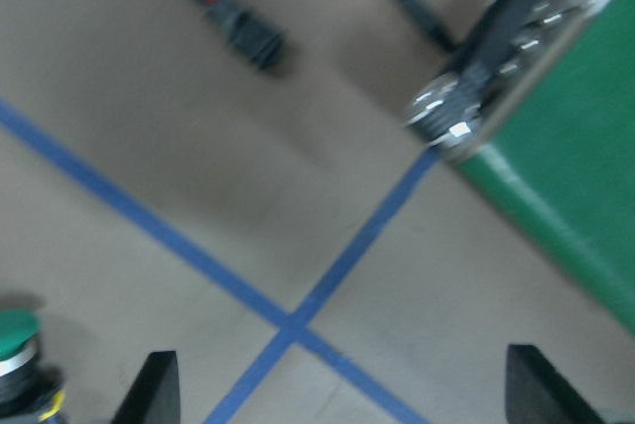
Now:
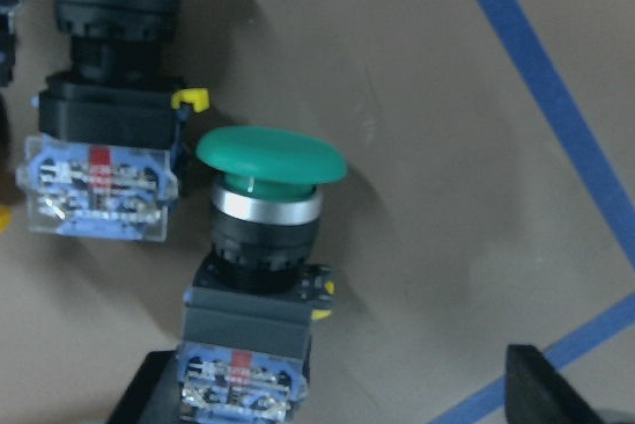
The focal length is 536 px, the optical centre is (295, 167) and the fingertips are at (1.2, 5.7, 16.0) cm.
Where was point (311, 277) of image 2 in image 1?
[45, 392]
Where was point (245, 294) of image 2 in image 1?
out of view
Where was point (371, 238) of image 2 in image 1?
[89, 352]
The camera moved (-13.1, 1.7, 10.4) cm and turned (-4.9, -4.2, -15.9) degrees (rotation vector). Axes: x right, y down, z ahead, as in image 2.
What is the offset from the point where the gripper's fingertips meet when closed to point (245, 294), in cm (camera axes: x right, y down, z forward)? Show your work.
In image 1: out of view, so can't triangulate
Estimated depth ~ 13.3 cm
Right of the camera = (x - centre x) * depth / focal length = (245 - 295) * 13.3 / 536 = -1.2 cm
Down from the camera = (y - centre y) * depth / focal length = (294 - 167) * 13.3 / 536 = 3.2 cm
From the fingertips = (right, down, depth) - fingertips = (-1.2, 3.2, 13.3) - (1.2, 5.7, 16.0) = (-2.4, -2.5, -2.7) cm
If I closed now, would that point be between the fingertips? no
